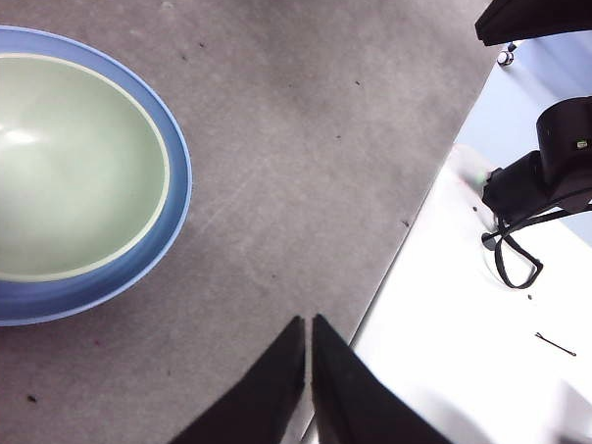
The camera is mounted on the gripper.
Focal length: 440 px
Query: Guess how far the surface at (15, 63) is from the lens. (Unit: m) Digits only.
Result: 0.275
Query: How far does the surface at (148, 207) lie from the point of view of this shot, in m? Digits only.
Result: 0.290
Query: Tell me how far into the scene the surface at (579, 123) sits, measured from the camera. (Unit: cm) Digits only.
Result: 36.7
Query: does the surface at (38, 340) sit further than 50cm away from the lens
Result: No.
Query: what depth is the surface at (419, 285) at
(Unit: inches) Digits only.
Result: 15.9
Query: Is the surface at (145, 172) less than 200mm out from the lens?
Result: No.
